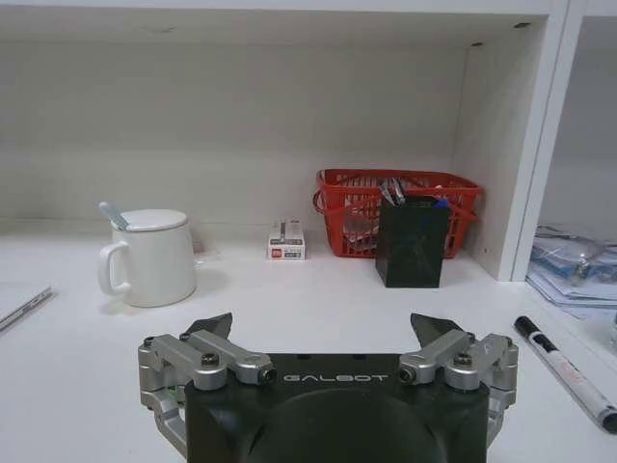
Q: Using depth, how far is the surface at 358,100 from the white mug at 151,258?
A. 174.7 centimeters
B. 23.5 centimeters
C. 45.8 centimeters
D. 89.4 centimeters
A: C. 45.8 centimeters
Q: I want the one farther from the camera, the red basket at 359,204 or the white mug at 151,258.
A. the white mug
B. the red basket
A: B. the red basket
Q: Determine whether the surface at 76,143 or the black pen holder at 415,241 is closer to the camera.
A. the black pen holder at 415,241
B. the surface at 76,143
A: A. the black pen holder at 415,241
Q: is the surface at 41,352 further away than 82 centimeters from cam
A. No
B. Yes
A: A. No
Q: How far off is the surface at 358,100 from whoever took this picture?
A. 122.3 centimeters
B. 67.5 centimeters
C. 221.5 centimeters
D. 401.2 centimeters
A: B. 67.5 centimeters
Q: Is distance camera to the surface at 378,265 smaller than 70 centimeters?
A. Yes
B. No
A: A. Yes
